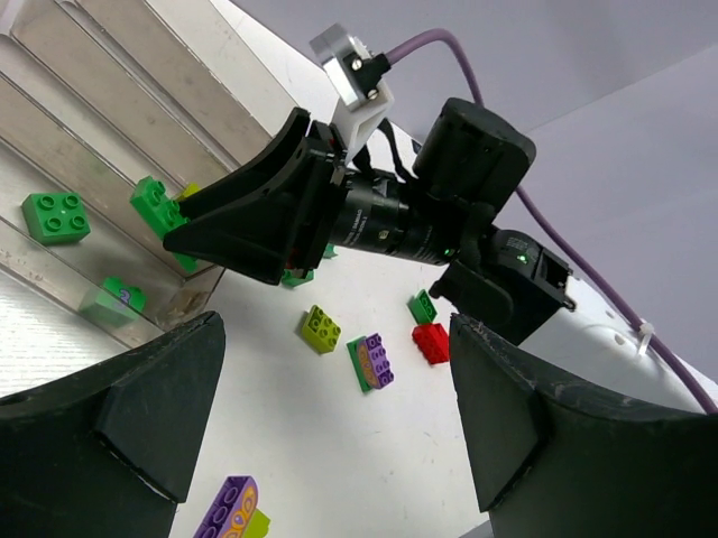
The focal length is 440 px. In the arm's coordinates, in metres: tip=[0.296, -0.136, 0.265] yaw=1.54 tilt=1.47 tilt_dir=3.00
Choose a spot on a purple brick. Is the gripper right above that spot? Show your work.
Purple brick: at (232, 507)
Spot straight below the gripper: (48, 419)
Gap right in the picture ≈ 0.135 m
Gap up in the picture ≈ -0.047 m
Picture right, in the arm's axes = (cos(yaw), sin(yaw)) = (cos(1.54), sin(1.54)) = (0.031, 1.000)
Picture up, in the arm's axes = (-sin(yaw), cos(yaw)) = (-1.000, 0.031)
Move = gap right × picture right + gap up × picture up = 0.135 × (0.031, 1.000) + (-0.047) × (-1.000, 0.031) = (0.051, 0.134) m
New position = tip + move = (0.296, -0.136) + (0.051, 0.134) = (0.347, -0.002) m
Length of the move = √(0.051² + 0.134²) = 0.143 m
Lined up (within 0.02 m)? 0.143 ≥ 0.02, so no
